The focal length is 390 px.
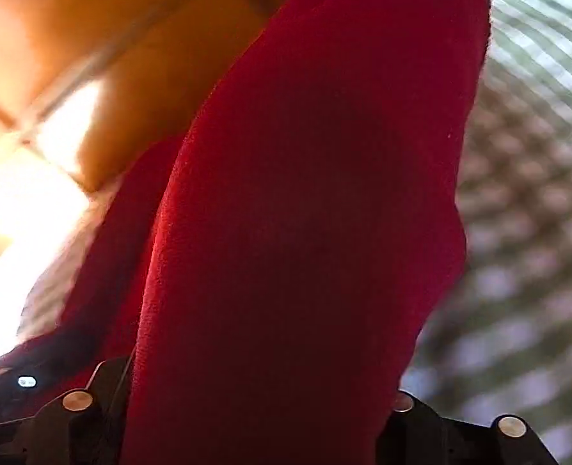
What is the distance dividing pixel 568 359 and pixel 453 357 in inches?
2.53

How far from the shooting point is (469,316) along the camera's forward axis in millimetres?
197

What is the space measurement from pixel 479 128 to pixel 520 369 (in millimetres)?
178

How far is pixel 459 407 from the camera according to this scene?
0.565 feet

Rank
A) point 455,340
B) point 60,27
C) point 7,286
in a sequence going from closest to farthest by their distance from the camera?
1. point 455,340
2. point 60,27
3. point 7,286

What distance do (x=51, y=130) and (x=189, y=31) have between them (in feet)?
0.82

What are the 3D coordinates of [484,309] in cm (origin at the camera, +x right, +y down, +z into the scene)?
(11.0, 4.1, 19.5)

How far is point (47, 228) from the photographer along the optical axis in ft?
1.94

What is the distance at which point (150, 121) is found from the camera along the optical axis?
0.52 meters

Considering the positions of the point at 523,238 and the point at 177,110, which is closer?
the point at 523,238

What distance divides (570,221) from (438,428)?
0.615 feet

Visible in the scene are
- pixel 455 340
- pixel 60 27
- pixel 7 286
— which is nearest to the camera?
pixel 455 340

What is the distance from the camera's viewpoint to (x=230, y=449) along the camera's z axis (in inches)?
2.62

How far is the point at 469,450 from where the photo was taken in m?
0.07

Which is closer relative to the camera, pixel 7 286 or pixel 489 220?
pixel 489 220

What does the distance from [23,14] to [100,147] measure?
23.2 cm

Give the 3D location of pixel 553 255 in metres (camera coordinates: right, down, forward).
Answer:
(0.154, 0.013, 0.189)

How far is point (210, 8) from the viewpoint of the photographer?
427 millimetres

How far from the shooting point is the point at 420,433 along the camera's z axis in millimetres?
74

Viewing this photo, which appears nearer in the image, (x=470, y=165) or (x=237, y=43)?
(x=470, y=165)

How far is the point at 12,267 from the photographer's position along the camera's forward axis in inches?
22.96

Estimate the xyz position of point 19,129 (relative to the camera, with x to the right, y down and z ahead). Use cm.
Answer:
(-39.4, -15.6, 48.0)

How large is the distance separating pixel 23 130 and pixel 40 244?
0.19 metres
